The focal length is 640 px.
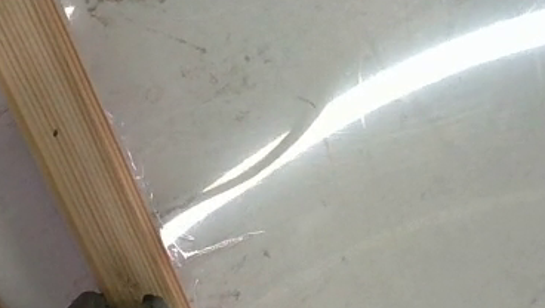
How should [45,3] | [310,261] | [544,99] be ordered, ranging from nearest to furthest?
[45,3] → [310,261] → [544,99]

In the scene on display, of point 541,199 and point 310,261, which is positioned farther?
point 541,199

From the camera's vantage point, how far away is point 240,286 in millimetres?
178

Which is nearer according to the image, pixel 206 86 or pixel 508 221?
pixel 206 86

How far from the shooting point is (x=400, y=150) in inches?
7.65

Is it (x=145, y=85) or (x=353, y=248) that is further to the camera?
(x=353, y=248)

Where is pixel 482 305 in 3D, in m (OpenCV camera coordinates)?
(0.066, 0.049, 0.218)

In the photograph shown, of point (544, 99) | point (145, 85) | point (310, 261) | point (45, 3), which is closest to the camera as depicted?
point (45, 3)

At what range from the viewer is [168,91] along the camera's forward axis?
0.161 metres

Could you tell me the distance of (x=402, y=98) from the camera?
0.192 meters

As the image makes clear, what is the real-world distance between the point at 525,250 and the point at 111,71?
5.73 inches

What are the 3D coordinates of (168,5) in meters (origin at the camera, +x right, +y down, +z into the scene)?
(-0.026, -0.036, 0.159)

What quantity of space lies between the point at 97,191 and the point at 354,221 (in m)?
0.082

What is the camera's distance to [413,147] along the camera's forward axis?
196 millimetres

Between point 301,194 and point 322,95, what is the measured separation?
0.089 feet

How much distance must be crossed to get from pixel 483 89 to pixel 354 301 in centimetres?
7.2

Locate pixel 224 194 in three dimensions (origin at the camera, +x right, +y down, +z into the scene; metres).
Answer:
(-0.013, 0.011, 0.172)

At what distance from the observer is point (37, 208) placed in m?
0.151

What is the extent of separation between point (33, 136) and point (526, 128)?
14.9 centimetres

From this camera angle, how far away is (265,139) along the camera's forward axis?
17.5 cm

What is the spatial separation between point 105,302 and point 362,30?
100 millimetres

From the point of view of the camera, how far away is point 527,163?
21.6 centimetres

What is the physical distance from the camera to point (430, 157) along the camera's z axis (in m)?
0.200
